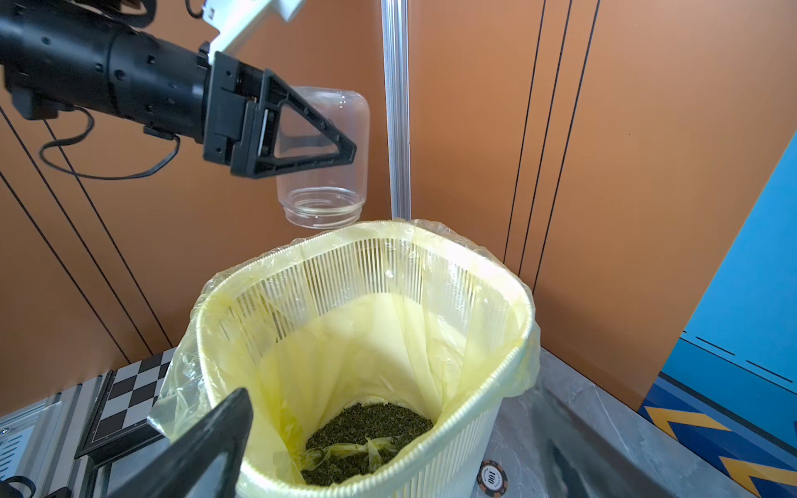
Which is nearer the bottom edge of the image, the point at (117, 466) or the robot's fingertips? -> The point at (117, 466).
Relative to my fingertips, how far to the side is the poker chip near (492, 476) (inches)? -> Right: 5.5 in.
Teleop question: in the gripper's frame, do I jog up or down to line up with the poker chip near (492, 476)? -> Down.
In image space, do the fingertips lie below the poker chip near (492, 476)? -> No.
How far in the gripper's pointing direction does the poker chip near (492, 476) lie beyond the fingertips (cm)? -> Roughly 14.9 cm.
